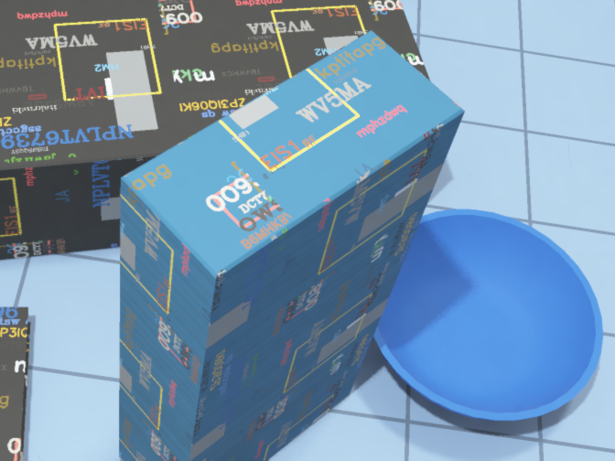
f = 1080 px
the box located at (272, 255) z-depth = 10.3 inches
depth to the bowl located at (490, 317) = 17.9 inches
sensor-to-pixel (240, 381) distance = 12.4 inches
camera range to pixel (387, 253) = 12.9 inches
the box located at (272, 255) / pixel (242, 89) distance = 7.1 inches
lens-to-pixel (590, 447) distance = 17.0 inches
